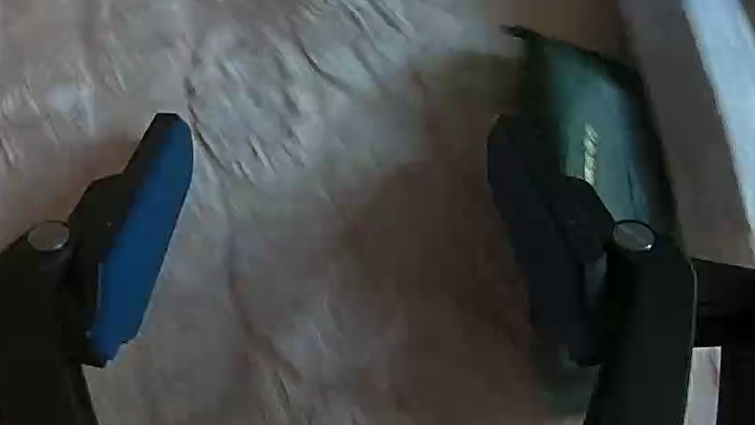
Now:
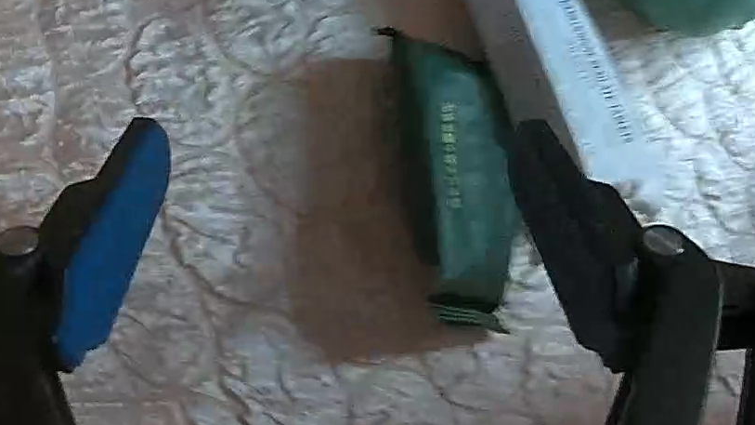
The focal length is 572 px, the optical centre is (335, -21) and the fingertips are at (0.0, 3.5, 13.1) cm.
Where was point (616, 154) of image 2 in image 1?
out of view
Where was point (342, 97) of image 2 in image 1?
[460, 120]
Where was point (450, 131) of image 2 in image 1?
[591, 161]
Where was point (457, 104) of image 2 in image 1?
[599, 125]
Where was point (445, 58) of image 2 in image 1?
[586, 63]
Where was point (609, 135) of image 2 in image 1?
out of view
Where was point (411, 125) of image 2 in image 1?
[552, 163]
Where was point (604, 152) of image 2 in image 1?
out of view
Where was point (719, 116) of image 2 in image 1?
out of view
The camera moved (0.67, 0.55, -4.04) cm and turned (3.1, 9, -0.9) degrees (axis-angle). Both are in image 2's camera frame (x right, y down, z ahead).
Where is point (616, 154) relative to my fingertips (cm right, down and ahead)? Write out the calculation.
Match in image 1: out of view, so can't triangulate
Depth ~ 15.6 cm
Right of the camera ~ 8.7 cm
Down from the camera ~ 5.4 cm
From the fingertips = (right, down, depth) - fingertips = (8.7, 5.4, 15.6) - (0.0, 3.5, 13.1) = (8.7, 1.9, 2.5) cm
Between the fingers? no
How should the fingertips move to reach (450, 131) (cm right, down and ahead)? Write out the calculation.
Match in image 1: (591, 161)
Lens distortion: too large to triangulate
Depth ~ 15.7 cm
Right of the camera ~ 3.3 cm
Down from the camera ~ 4.3 cm
From the fingertips = (right, down, depth) - fingertips = (3.3, 4.3, 15.7) - (0.0, 3.5, 13.1) = (3.3, 0.8, 2.6) cm
Between the fingers? no
